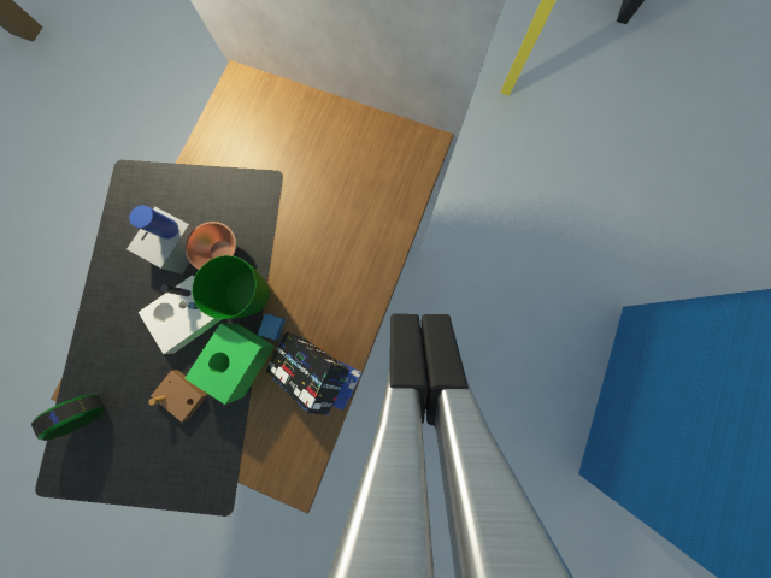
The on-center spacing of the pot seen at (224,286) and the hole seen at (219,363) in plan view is 13.0 cm.
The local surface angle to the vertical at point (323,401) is 38 deg.
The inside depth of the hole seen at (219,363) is 5.4 cm.
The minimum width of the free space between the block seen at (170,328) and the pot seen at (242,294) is 1.2 cm.
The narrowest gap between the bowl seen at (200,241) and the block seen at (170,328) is 2.2 cm.
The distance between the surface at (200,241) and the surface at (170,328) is 17.5 cm.
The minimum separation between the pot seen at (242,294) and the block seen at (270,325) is 1.3 cm.
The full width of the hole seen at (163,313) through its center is 4.1 cm.
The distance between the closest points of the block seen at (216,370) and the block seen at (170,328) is 3.1 cm.
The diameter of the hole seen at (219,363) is 3.7 cm.
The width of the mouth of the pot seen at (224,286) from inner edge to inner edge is 10.8 cm.
